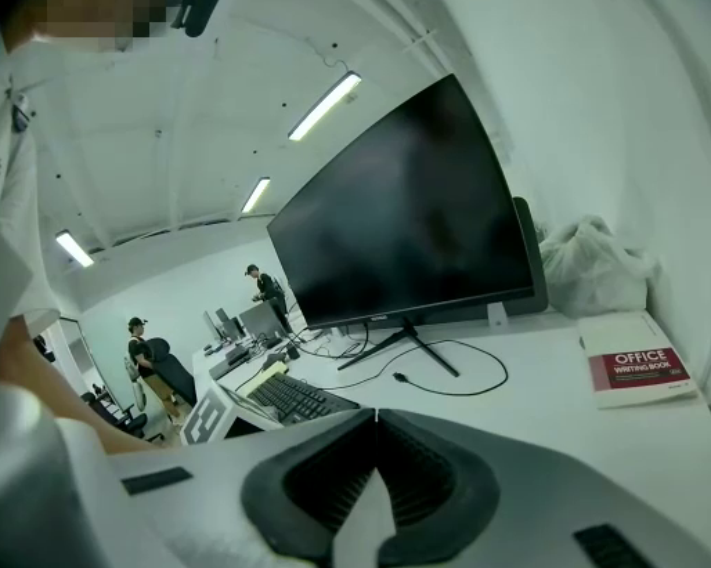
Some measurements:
How far does the surface at [417, 180] lie from the point of view of this shot? Tell me briefly. -> Roughly 12.3 inches from the viewpoint.
What's the distance to the surface at [205, 205] from the camera position? Tell me briefly. -> Estimated at 157.4 inches.
What's the camera depth reading for the surface at [559, 239]? Tell me briefly. -> Somewhere near 13.3 inches.
